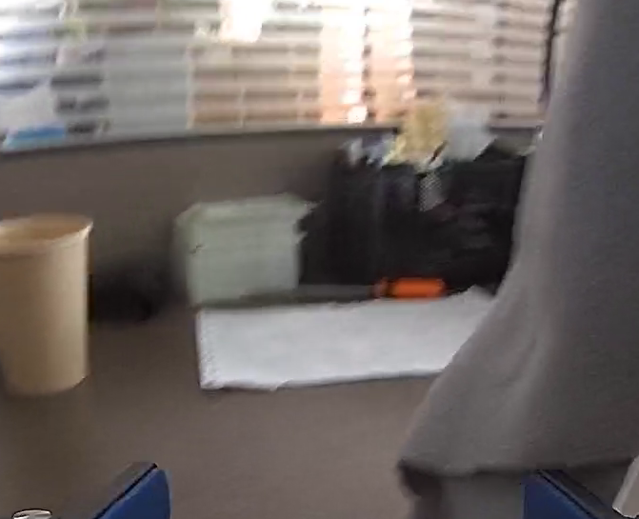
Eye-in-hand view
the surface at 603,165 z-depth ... 12.9 centimetres
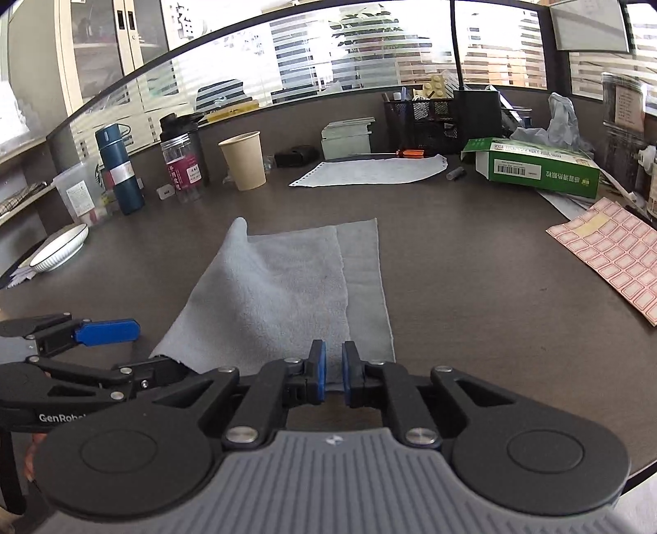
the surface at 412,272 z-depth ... 23.1 centimetres
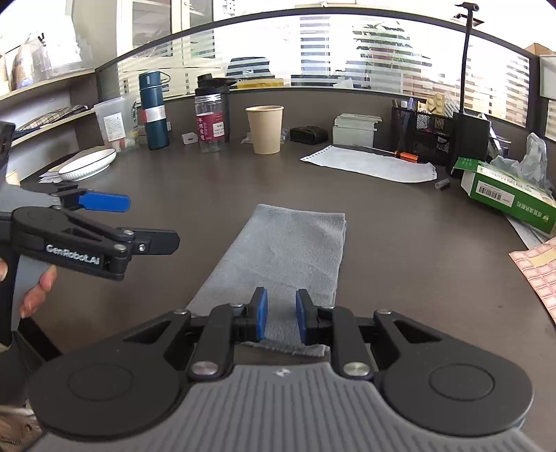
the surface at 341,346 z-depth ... 6.6 centimetres
